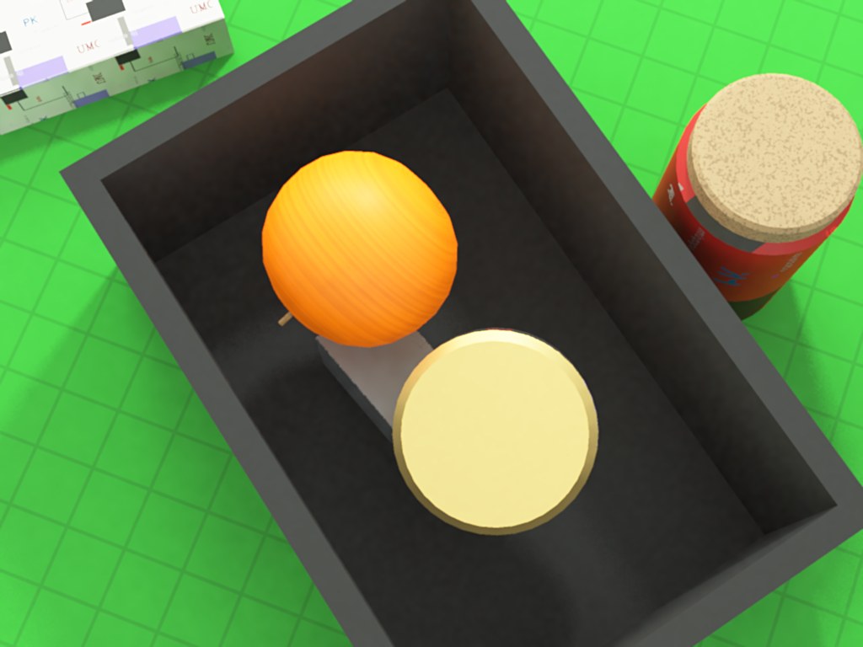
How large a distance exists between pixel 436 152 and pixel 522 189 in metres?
0.049

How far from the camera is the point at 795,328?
0.668 metres

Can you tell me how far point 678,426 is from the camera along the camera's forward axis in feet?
2.141

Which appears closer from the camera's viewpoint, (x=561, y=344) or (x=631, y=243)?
(x=631, y=243)

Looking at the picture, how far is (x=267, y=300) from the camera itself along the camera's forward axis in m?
0.667

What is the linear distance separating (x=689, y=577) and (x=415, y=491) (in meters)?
0.157

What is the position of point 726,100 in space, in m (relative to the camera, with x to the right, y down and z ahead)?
(0.120, -0.090, 0.546)

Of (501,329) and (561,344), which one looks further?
(561,344)

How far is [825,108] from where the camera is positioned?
0.545 metres

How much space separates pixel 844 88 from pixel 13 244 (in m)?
0.434

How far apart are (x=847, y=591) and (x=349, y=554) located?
236 millimetres

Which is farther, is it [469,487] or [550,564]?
[550,564]

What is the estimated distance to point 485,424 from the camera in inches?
21.76

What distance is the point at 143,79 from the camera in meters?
0.694

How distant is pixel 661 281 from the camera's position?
565 mm

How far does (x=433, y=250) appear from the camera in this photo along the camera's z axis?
21.60 inches

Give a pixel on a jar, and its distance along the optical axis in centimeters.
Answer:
(761, 183), 53.7 centimeters

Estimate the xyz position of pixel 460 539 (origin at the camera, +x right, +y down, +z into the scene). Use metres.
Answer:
(0.014, 0.102, 0.638)
